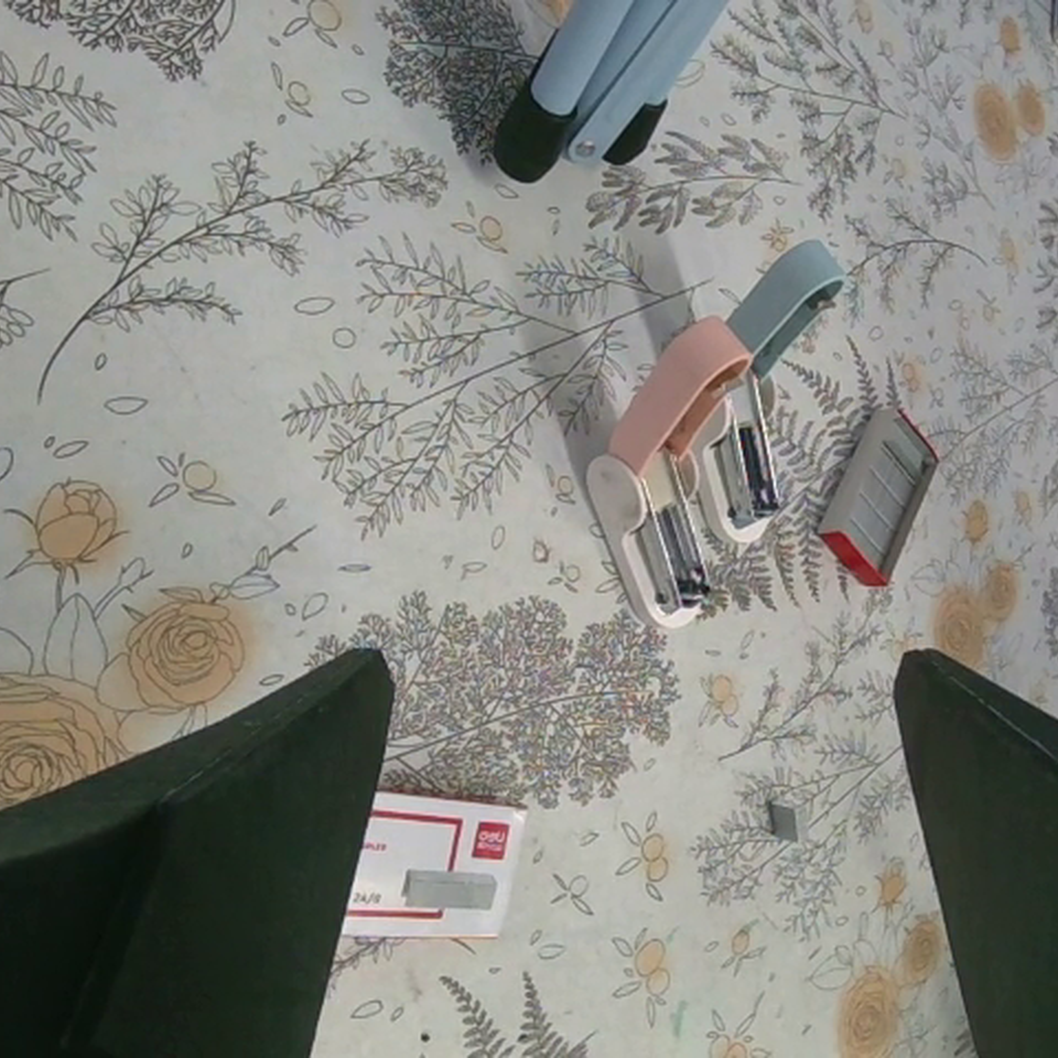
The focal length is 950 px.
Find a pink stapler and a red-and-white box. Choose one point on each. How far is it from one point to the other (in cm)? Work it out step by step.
Pink stapler: at (640, 479), depth ≈ 29.4 cm
Red-and-white box: at (426, 832), depth ≈ 25.4 cm
Gap across the image ≈ 11.3 cm
Depth gap = 29.4 - 25.4 = 4.0 cm
Total distance = √(gap across the image² + depth gap²) = √(11.3² + 4.0²) = 12.0 cm
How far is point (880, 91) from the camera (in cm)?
42.6
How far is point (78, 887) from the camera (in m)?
0.068
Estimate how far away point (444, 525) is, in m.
0.279
